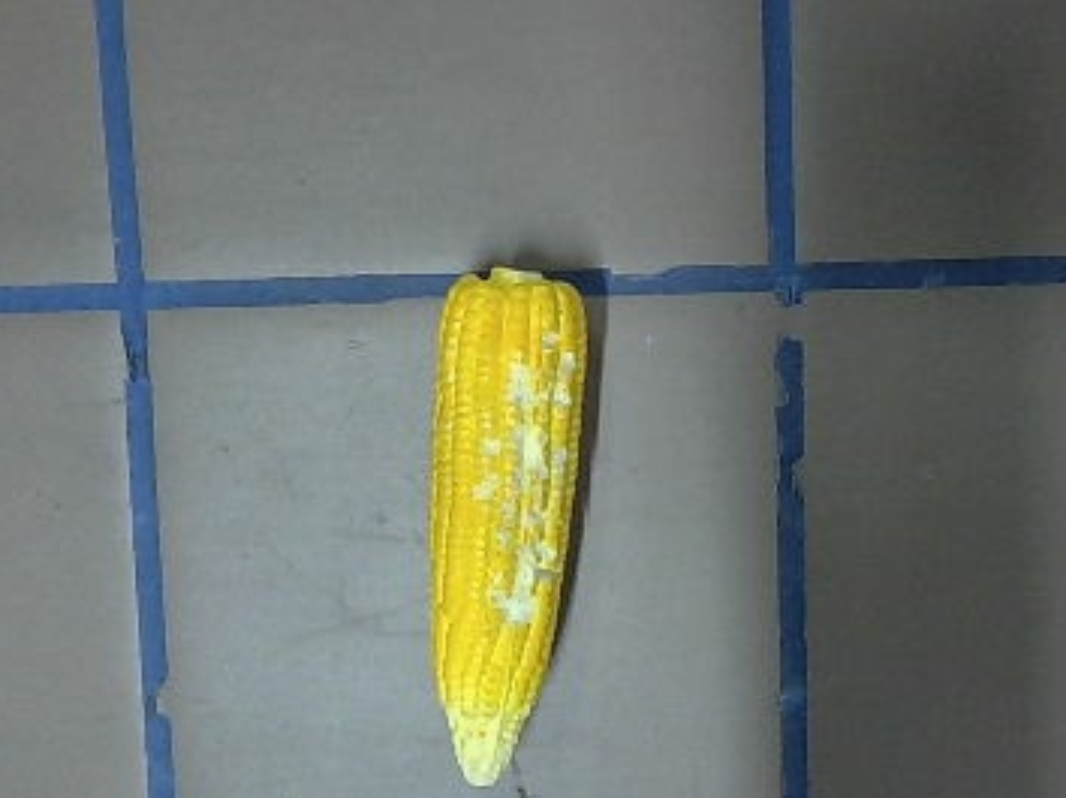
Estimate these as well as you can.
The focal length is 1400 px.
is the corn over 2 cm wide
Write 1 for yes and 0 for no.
1
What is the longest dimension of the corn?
18.1 cm.
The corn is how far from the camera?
46.1 cm.
